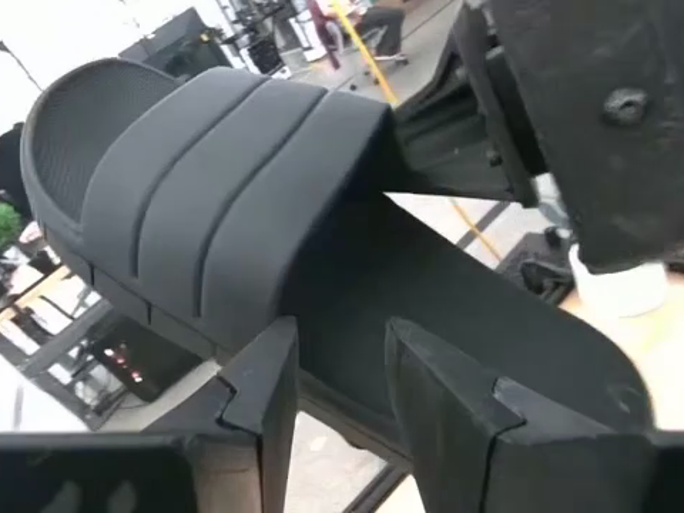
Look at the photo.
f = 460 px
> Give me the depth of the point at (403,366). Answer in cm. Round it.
Around 9 cm
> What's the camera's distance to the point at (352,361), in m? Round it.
Around 0.14 m
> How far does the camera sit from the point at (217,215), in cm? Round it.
Around 13 cm
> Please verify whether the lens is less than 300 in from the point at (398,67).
Yes
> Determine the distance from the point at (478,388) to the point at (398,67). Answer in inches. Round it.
Around 193 in
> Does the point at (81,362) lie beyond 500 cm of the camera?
No
